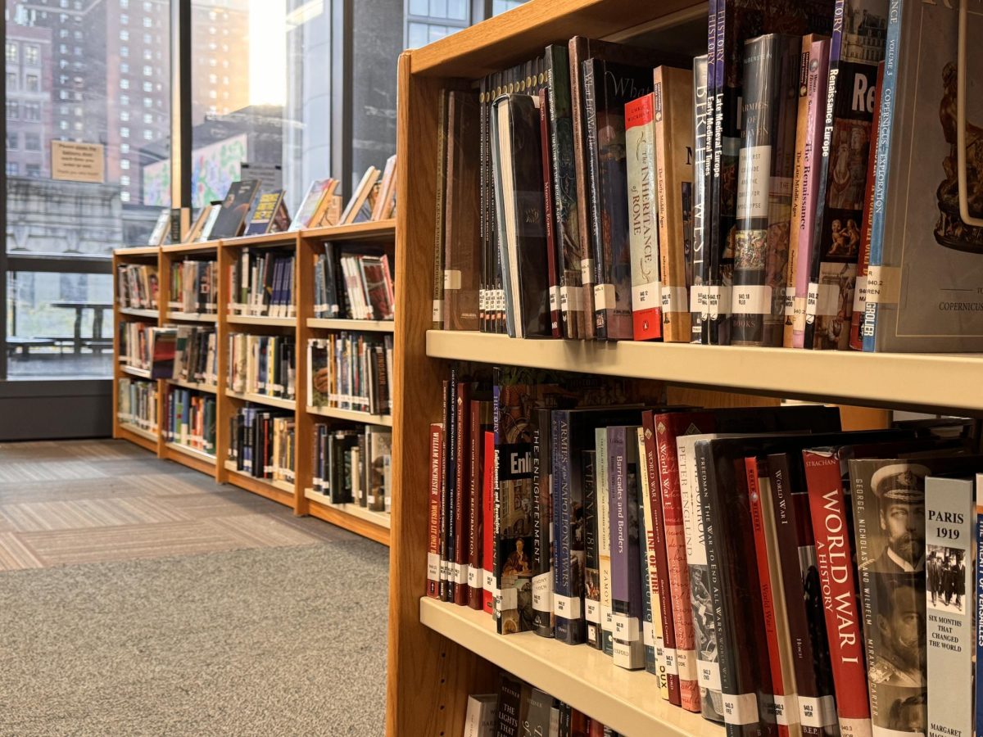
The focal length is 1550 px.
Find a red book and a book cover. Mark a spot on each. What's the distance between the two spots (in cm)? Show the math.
Red book: at (677, 554), depth ≈ 130.3 cm
Book cover: at (766, 190), depth ≈ 118.8 cm
Offset in the image plane ≈ 29.8 cm
Depth offset = 130.3 - 118.8 = 11.5 cm
Straight-line distance = √(offset in the image plane² + depth offset²) = √(29.8² + 11.5²) = 31.9 cm
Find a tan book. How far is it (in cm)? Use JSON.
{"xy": [673, 195], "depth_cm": 127.8}
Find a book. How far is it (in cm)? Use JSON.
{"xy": [806, 183], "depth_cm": 116.7}
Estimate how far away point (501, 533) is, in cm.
149.6
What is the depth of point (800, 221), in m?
1.175
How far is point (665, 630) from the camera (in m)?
1.316
